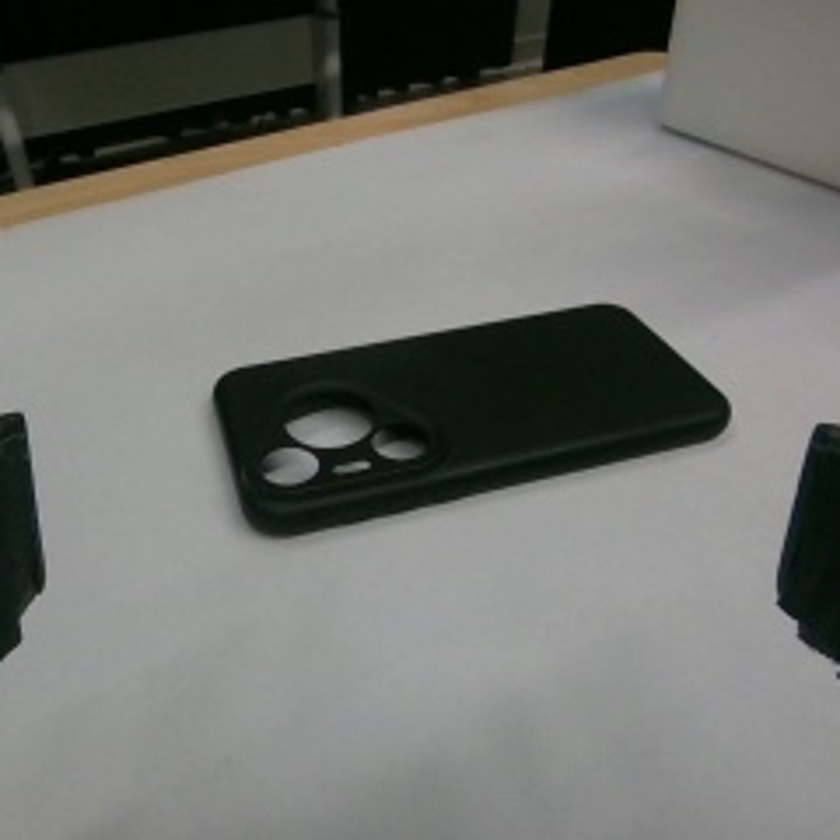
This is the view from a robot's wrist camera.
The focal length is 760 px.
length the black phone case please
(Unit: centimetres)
16.0 centimetres
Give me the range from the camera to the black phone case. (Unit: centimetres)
25.3 centimetres
